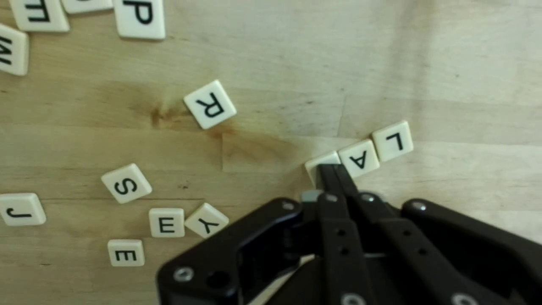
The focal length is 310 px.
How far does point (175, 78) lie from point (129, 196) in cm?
6.9

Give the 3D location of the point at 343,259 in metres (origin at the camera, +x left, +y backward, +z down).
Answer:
(-0.019, -0.084, 0.029)

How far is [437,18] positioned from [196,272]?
5.75 inches

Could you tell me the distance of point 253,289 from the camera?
10.4 centimetres

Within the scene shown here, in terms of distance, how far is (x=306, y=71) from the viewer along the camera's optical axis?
0.485ft

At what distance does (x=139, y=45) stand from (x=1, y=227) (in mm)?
133

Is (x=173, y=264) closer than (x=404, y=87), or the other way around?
(x=173, y=264)

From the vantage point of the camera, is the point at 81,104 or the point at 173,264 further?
the point at 81,104

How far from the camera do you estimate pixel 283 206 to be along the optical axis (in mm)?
118

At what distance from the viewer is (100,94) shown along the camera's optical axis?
0.472 feet

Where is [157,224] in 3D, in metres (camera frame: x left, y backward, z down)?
(0.066, -0.177, 0.040)

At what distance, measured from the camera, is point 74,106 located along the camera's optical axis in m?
0.145

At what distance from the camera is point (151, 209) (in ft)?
0.574

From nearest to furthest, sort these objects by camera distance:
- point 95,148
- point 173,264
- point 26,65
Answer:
point 173,264, point 26,65, point 95,148

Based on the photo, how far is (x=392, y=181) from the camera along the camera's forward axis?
18.3 centimetres

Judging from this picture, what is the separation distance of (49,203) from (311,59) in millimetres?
158

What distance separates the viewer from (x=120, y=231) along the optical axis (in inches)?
7.13

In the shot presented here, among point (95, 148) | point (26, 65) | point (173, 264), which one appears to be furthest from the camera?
point (95, 148)

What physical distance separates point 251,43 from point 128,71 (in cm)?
5.7

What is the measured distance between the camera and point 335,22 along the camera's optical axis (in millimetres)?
139

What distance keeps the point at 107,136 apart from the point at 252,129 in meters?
0.072

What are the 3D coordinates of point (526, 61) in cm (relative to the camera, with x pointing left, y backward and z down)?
(-12.7, -15.6, -4.6)
